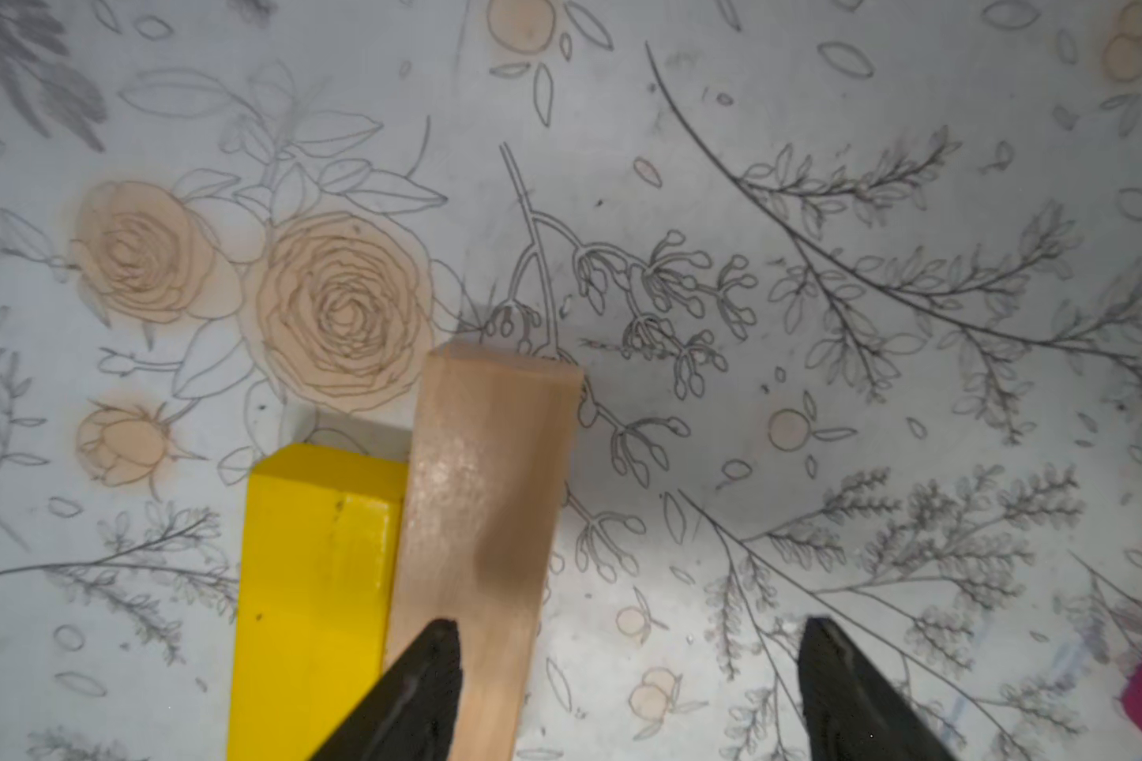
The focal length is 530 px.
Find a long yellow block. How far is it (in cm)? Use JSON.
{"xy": [324, 498], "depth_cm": 10.1}
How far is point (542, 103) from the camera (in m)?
0.103
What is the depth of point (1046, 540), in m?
0.120
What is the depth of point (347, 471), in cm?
10.7
